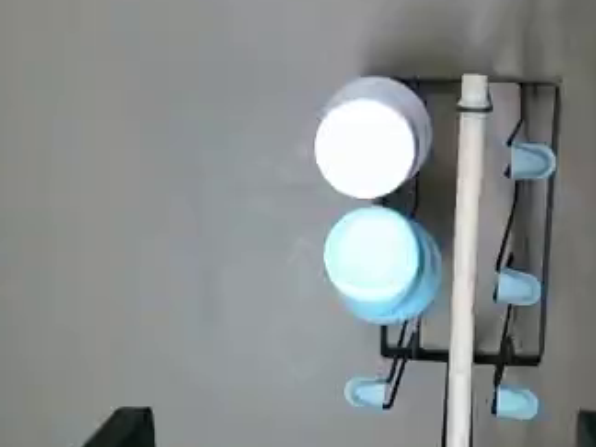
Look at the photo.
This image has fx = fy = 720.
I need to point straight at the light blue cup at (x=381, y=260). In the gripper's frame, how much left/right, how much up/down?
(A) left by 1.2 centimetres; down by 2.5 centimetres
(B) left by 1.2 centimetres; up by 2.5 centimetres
(A) left by 1.2 centimetres; down by 2.5 centimetres
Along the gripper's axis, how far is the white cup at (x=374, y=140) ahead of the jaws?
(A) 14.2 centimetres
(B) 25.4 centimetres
(B) 25.4 centimetres
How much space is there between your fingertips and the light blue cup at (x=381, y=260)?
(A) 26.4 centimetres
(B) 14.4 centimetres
(A) 26.4 centimetres
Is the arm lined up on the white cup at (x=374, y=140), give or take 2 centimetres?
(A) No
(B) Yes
(A) No
